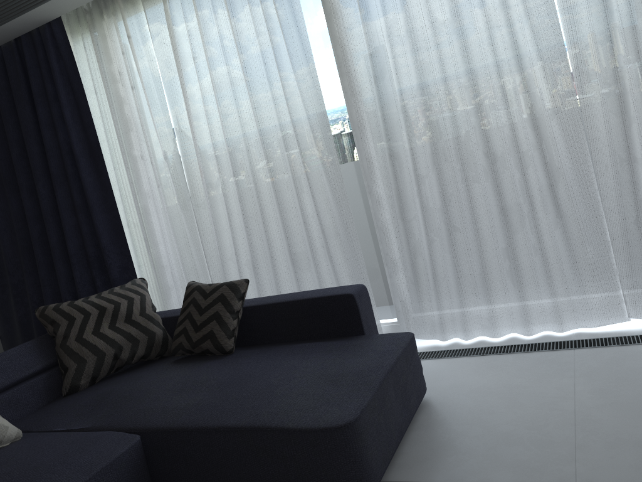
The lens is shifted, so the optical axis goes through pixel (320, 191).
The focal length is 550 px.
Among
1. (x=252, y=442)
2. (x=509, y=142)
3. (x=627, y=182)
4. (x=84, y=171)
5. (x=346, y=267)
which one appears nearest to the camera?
(x=252, y=442)

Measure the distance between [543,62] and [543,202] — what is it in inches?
27.1

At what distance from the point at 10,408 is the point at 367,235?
2014 mm

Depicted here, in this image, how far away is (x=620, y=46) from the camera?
2552mm

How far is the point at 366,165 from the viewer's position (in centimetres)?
325

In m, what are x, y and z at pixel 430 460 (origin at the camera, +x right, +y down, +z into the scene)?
(0.39, 0.95, 1.96)

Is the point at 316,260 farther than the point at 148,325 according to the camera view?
Yes

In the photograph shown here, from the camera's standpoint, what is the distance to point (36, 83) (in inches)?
159

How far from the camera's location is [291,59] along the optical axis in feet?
10.7

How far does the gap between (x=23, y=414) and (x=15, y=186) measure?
228 cm

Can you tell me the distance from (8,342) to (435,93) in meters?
3.99

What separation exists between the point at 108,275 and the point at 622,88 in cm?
351

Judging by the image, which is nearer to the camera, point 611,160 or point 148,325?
point 611,160

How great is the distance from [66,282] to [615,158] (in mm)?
3752

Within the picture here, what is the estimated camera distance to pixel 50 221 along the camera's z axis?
413 cm

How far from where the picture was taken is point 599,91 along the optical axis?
2633 millimetres

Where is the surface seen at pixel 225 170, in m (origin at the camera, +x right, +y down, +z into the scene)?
(-0.62, -0.14, 3.59)

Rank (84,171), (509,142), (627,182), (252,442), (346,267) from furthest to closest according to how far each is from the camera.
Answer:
(84,171) > (346,267) > (509,142) > (627,182) > (252,442)

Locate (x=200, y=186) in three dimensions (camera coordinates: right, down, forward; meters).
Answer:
(-0.81, -0.04, 3.70)

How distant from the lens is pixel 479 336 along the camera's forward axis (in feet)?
9.99

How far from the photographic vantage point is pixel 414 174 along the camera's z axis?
9.88 feet

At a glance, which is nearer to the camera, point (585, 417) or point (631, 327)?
point (585, 417)

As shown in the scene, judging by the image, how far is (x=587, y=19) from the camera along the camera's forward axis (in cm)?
262
